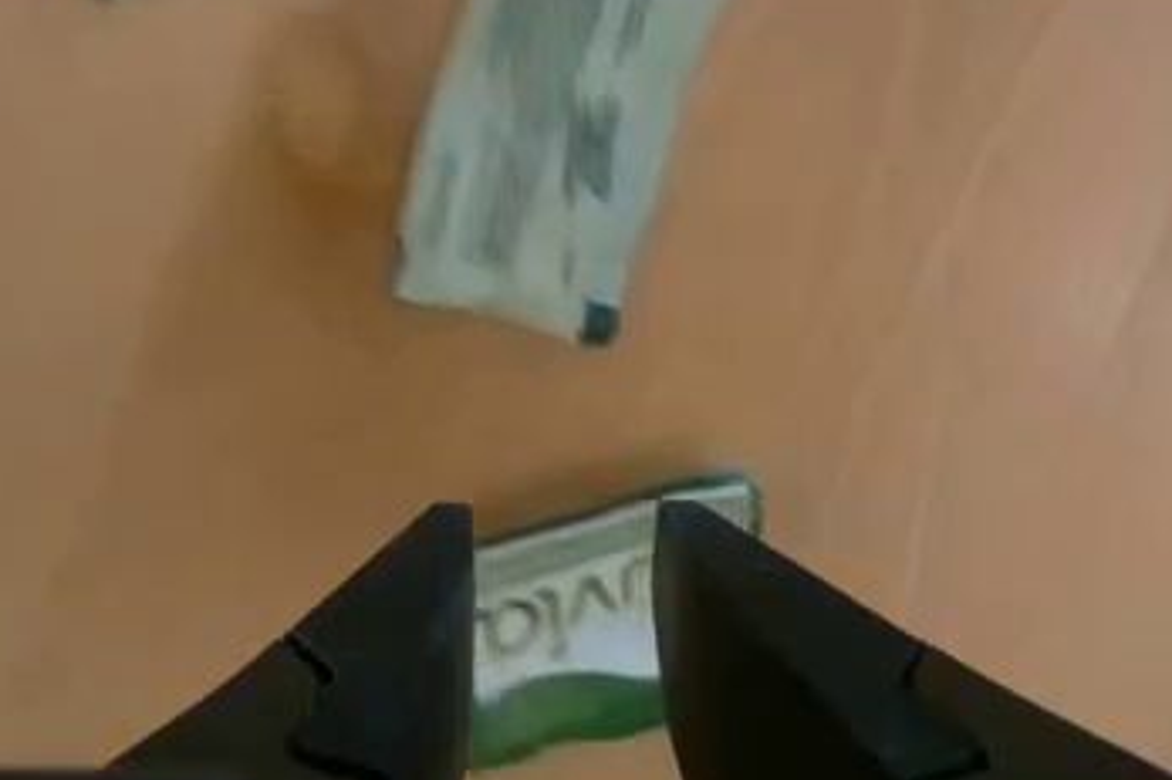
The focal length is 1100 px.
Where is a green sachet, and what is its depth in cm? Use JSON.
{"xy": [562, 629], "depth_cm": 16.4}
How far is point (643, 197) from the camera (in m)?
0.159
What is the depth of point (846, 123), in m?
0.165
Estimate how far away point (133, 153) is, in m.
0.143
